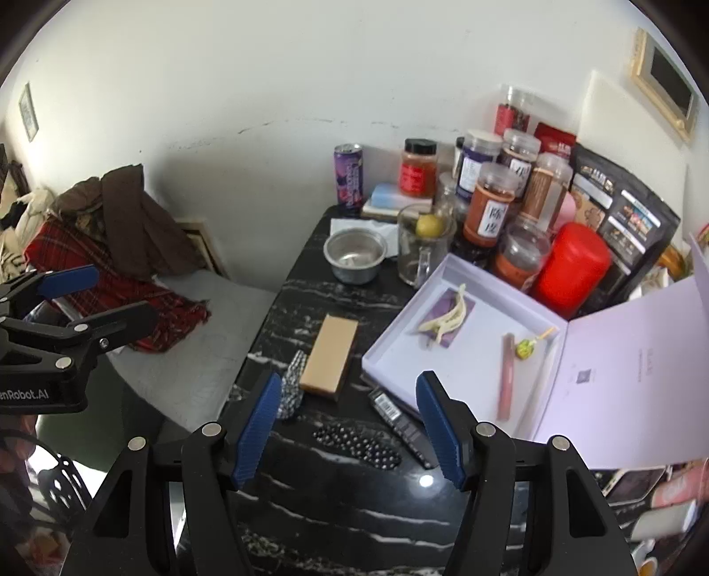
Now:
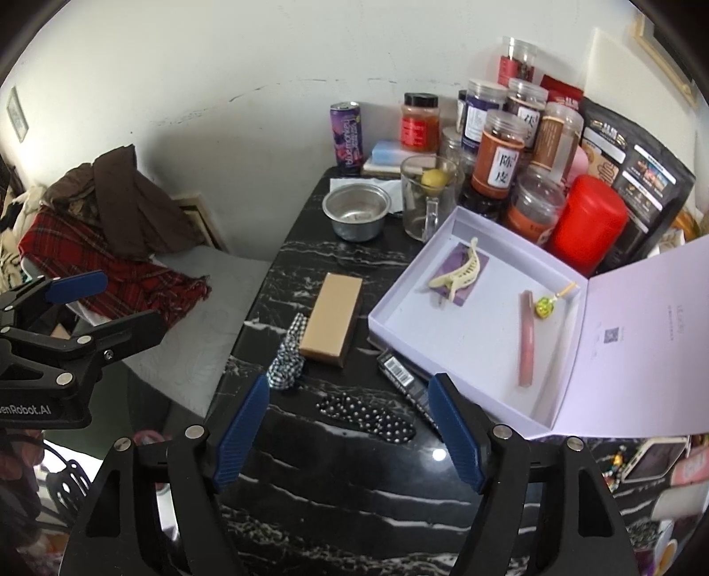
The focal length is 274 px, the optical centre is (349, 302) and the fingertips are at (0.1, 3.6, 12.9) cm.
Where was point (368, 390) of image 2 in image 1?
[360, 422]
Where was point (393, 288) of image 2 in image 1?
[386, 331]
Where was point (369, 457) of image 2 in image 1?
[359, 480]
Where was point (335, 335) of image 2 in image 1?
[332, 371]
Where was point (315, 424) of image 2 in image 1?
[311, 450]
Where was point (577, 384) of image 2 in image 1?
[550, 419]
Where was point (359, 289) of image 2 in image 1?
[355, 330]
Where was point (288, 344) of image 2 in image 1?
[289, 378]
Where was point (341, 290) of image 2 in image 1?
[338, 331]
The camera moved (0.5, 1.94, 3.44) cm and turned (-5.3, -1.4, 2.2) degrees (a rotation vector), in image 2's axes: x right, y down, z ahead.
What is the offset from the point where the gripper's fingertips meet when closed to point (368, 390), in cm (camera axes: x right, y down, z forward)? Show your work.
Match in image 1: (360, 422)
Lens distortion: small
With the camera's turn undone = (360, 422) rotated by (5.3, 1.4, -2.2) degrees = (370, 392)
Parallax in x = 370 - 368 = 2 px, too small to triangulate
Depth ~ 28.4 cm
Right of the camera ~ 2.1 cm
Down from the camera ~ 9.5 cm
From the fingertips = (right, down, depth) - fingertips = (2.1, 9.5, 28.4) - (0.1, 3.6, 12.9) = (2.0, 5.9, 15.5) cm
If I closed now, would that point be between the fingertips? no
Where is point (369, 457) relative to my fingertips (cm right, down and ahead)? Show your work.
Match in image 1: (359, 480)
Lens distortion: too large to triangulate
Depth ~ 24.5 cm
Right of the camera ~ 2.0 cm
Down from the camera ~ 15.7 cm
From the fingertips = (right, down, depth) - fingertips = (2.0, 15.7, 24.5) - (0.1, 3.6, 12.9) = (1.9, 12.1, 11.6) cm
If I closed now, would that point be between the fingertips? no
